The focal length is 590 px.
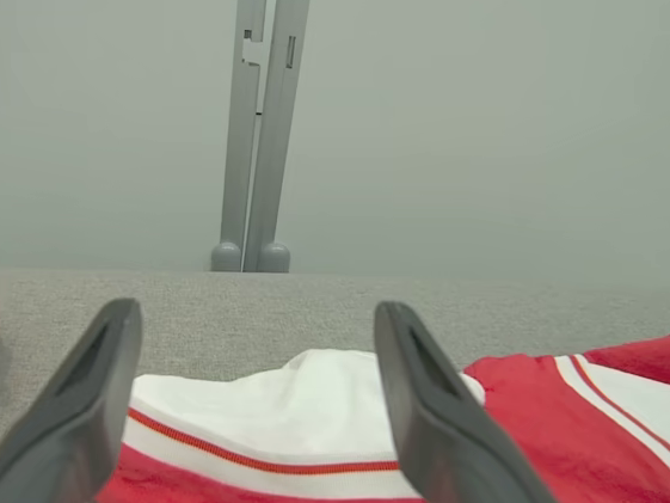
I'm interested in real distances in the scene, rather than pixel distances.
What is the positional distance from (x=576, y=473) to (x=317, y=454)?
4.66 inches

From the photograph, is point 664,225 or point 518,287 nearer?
point 518,287

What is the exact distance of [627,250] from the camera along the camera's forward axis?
964mm

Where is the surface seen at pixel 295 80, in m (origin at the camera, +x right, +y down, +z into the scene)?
(-0.048, -0.202, 0.704)

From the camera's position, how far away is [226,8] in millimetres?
648

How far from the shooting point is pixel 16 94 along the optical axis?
0.61 metres

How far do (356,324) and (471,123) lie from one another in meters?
0.47

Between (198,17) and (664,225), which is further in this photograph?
(664,225)

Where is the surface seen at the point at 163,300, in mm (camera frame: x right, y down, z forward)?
(-117, 33, 385)

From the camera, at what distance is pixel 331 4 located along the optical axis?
2.226ft

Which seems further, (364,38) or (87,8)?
(364,38)

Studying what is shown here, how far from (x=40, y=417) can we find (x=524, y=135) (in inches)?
32.39

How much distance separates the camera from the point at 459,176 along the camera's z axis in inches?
32.40

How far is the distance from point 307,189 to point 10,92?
1.227 feet

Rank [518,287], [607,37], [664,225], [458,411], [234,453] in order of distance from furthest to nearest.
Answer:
1. [664,225]
2. [607,37]
3. [518,287]
4. [234,453]
5. [458,411]

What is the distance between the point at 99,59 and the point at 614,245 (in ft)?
2.55

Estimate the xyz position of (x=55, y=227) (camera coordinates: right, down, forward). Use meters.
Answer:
(-0.350, -0.032, 0.692)

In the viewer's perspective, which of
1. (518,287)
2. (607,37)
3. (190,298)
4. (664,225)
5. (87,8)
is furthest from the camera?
(664,225)

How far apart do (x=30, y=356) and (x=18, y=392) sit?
32mm

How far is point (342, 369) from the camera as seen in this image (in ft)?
0.86

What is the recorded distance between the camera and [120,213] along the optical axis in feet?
2.33

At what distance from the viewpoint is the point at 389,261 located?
2.811 feet

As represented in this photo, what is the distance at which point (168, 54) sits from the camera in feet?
2.13
